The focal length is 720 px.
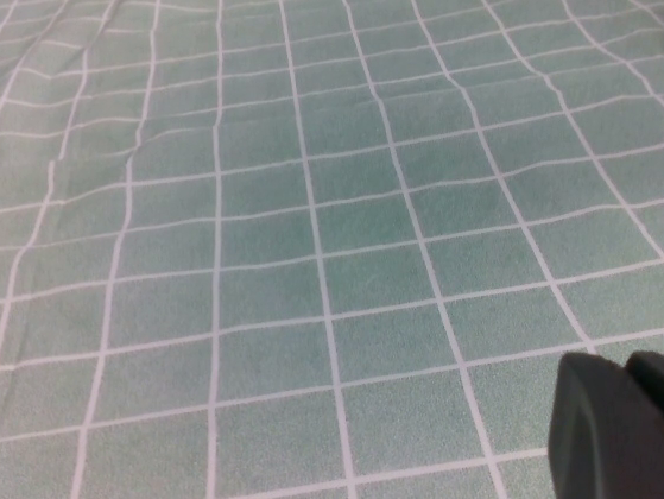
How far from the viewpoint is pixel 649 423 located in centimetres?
8.6

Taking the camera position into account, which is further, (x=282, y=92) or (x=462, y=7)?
(x=462, y=7)

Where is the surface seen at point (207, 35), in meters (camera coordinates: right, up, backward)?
(-0.088, 0.151, -0.509)

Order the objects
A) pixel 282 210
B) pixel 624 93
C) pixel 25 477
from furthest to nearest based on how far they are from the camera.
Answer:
pixel 624 93, pixel 282 210, pixel 25 477

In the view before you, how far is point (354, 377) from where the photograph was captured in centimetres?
27.1

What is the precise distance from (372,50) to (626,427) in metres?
0.41

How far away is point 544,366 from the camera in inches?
10.41

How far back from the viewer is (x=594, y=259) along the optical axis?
30.1cm

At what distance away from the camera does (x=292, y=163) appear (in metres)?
0.38

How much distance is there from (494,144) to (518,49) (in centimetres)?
10.3

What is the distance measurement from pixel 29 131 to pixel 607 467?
0.43 meters

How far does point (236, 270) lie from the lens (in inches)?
12.69

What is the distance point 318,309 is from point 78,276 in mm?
116

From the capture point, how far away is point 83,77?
0.48 meters

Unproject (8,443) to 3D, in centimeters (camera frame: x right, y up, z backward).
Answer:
(-12.0, -7.2, -26.8)

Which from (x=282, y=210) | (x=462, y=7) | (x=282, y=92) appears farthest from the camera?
(x=462, y=7)

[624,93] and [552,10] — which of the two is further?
[552,10]

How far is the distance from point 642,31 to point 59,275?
35.8 cm

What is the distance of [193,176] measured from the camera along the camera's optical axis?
1.245 feet

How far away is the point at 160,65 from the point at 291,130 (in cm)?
13.2

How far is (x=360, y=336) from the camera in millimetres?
286

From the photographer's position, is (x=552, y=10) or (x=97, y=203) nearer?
(x=97, y=203)

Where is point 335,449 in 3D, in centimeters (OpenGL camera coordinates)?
(0.1, -7.0, -25.0)
